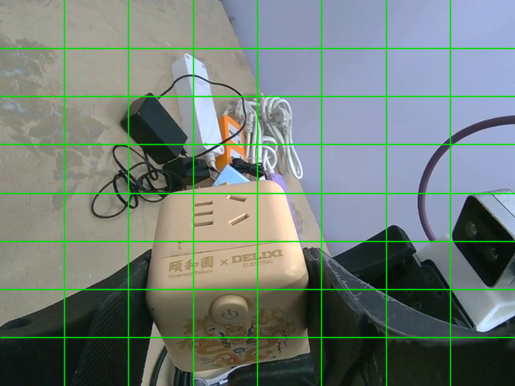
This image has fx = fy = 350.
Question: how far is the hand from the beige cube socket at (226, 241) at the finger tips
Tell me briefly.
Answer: The beige cube socket at (226, 241) lies roughly 1.5 inches from the fingertips.

